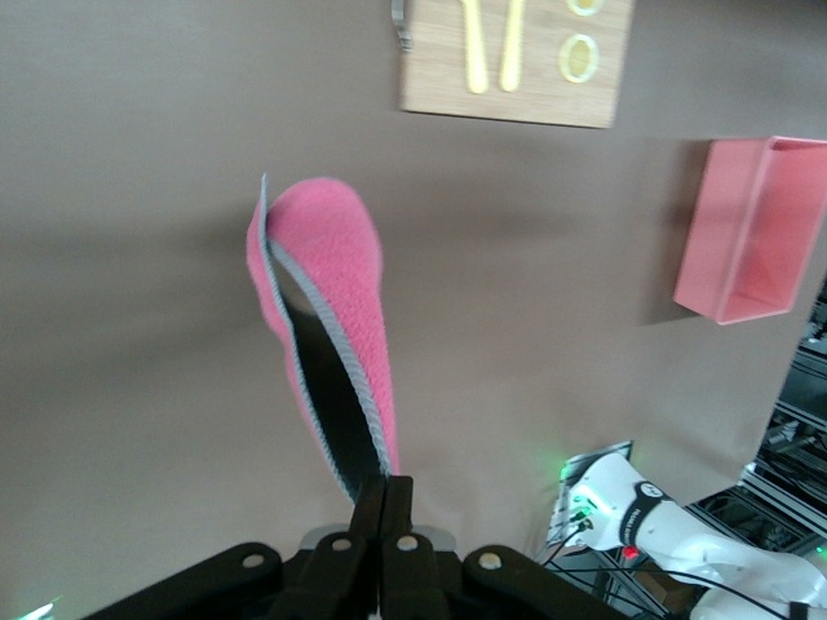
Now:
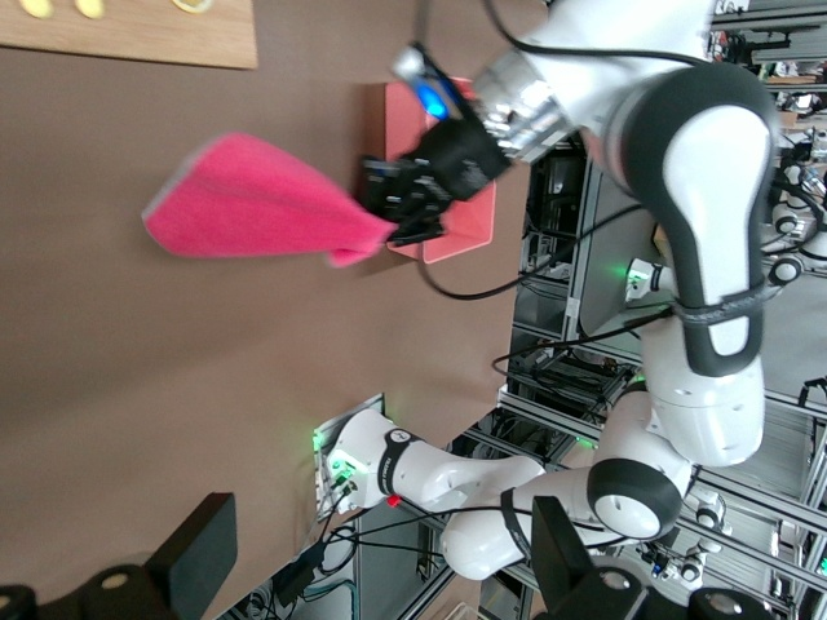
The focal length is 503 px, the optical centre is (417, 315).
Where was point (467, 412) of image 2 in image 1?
[705, 481]
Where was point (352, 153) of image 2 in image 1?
[666, 205]
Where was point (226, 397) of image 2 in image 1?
[510, 412]
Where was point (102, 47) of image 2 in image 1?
[507, 113]
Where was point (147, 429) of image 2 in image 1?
[450, 424]
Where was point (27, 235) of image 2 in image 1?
[421, 256]
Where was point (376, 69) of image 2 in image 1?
[706, 126]
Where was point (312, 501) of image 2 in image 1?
[545, 526]
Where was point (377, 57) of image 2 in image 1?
[709, 116]
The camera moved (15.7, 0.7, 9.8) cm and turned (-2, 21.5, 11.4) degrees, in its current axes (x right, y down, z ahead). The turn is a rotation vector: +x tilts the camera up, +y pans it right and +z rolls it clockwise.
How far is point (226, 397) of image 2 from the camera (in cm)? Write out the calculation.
Match in image 1: (510, 412)
Lens distortion: small
Corrected for the turn = (510, 412) rotated by (2, -21.5, -11.4) degrees = (336, 392)
Shift in x = 336 − 226 = 110 px
Pixels from centre = 336 − 417 = -81 px
Depth = (focal length × move right − pixels from centre × move ahead) ÷ shift = (503 × 15.7 − (-81) × 9.8) ÷ 110 = (7897.1 − (-793.8)) ÷ 110 = 8690.9 ÷ 110 = 79.0 cm
